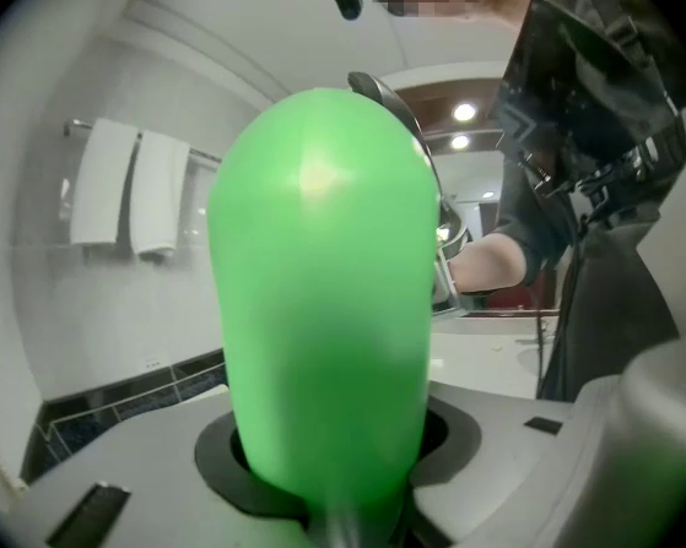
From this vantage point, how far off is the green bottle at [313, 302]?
4.7 centimeters
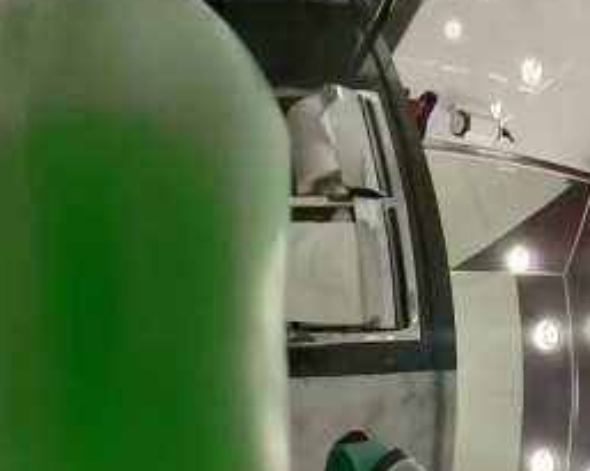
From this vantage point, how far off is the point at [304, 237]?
35.7 centimeters
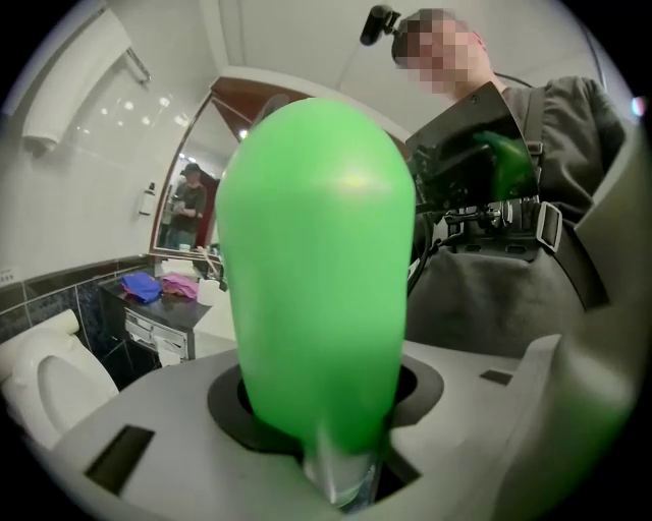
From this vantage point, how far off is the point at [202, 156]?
164.4 centimeters
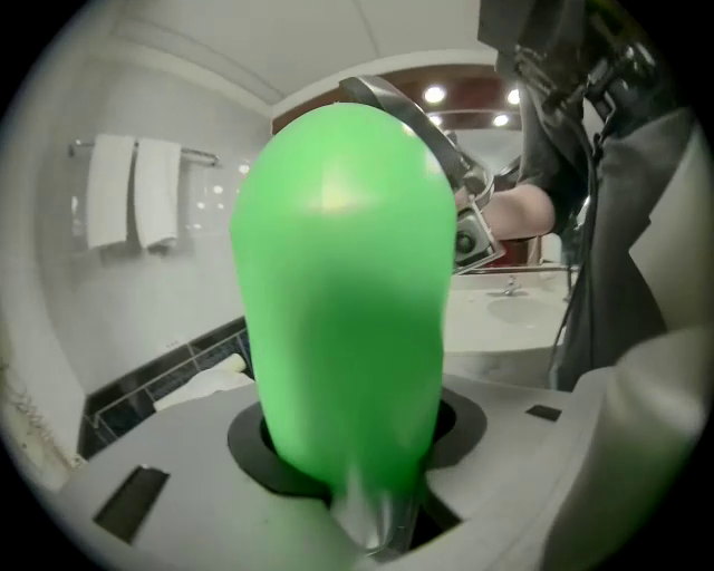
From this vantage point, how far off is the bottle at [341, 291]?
4.4 centimeters
